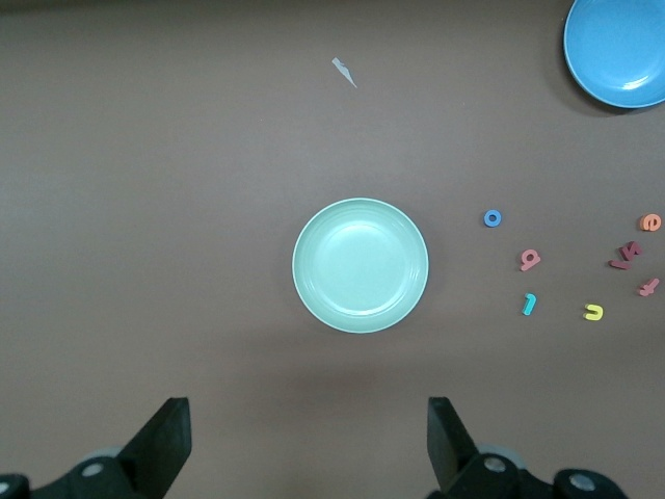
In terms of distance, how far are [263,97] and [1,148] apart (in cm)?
41.0

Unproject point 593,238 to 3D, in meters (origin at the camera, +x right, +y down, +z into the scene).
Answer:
(0.388, -0.023, 0.600)

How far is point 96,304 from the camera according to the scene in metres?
0.62

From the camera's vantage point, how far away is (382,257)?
0.60m

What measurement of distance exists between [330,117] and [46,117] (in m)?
0.43

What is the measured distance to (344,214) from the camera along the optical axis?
592 millimetres

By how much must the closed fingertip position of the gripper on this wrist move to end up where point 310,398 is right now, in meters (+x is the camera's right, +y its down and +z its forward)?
(-0.029, 0.163, 0.461)

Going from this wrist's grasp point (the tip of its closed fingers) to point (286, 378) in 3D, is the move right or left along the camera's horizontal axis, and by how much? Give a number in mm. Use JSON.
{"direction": "left", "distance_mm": 66}

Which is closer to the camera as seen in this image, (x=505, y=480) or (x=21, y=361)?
(x=505, y=480)

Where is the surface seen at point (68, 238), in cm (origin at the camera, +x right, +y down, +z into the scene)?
(-41.4, -2.4, 61.8)

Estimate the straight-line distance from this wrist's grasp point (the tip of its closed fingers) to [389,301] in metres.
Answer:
0.45

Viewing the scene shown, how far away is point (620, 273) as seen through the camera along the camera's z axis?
0.60 m

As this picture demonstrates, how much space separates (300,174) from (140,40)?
0.31 meters

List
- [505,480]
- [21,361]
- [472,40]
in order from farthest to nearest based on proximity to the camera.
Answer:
[21,361] → [472,40] → [505,480]

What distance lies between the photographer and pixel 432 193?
601 mm

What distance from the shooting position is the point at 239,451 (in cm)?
63.3

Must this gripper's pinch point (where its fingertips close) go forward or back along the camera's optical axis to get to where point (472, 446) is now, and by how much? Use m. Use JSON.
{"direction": "back", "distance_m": 0.049}

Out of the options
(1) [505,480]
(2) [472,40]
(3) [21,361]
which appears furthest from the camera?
(3) [21,361]

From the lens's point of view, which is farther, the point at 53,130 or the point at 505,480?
the point at 53,130

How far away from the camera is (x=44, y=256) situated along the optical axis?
2.034 feet

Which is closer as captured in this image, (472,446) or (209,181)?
(472,446)

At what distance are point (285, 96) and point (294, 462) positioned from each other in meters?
0.56

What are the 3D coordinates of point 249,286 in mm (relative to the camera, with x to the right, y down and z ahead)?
(-131, 49, 616)

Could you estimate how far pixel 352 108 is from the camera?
23.45 inches

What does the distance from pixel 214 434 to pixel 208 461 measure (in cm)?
4.6

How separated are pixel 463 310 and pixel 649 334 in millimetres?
286

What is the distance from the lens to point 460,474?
0.347 ft
